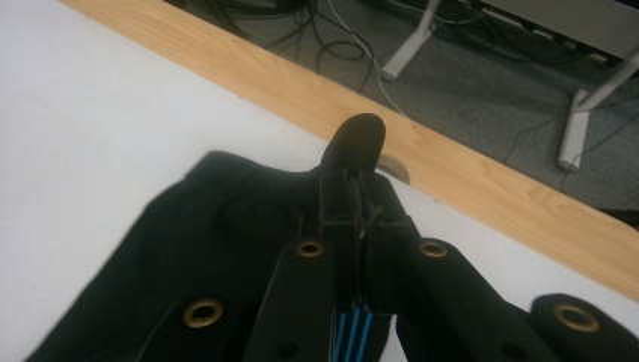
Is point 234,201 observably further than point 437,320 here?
Yes

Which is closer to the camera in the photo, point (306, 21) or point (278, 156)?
point (278, 156)

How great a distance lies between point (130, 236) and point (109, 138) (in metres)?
0.097

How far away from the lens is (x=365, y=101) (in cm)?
36.3

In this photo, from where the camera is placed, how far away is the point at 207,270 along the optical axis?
207 millimetres

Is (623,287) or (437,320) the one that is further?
(623,287)

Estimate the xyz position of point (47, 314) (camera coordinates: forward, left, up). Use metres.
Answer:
(0.187, 0.156, -0.077)

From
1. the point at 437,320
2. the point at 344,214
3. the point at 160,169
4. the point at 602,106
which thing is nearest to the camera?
the point at 437,320

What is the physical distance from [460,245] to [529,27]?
6.114 ft

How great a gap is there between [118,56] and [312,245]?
338mm

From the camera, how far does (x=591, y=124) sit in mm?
1354

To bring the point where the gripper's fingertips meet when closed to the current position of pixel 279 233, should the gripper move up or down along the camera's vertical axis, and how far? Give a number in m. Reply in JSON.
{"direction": "down", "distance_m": 0.030}

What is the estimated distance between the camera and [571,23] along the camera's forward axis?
52.04 inches

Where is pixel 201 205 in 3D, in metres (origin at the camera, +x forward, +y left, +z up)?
(0.231, 0.083, -0.018)

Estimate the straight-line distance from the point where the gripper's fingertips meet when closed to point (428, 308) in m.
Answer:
0.056

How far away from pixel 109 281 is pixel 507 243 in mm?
287

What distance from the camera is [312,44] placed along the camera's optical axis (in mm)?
1400

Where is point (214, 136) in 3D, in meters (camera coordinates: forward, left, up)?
(0.279, 0.089, 0.037)

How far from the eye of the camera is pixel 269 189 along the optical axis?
244 mm

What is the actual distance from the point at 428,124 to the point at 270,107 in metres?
1.016

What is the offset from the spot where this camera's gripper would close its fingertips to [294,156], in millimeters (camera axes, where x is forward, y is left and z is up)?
(168, 30, 27)

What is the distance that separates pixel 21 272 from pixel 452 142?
0.368 meters

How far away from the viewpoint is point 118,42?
32.7cm

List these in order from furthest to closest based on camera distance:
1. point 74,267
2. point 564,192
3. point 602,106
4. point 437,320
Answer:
point 602,106 > point 564,192 > point 74,267 > point 437,320

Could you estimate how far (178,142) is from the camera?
26.9 centimetres

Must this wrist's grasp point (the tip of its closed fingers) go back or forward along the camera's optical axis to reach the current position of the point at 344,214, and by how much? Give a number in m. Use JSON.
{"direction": "back", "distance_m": 0.029}

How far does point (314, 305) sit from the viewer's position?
2.21 inches
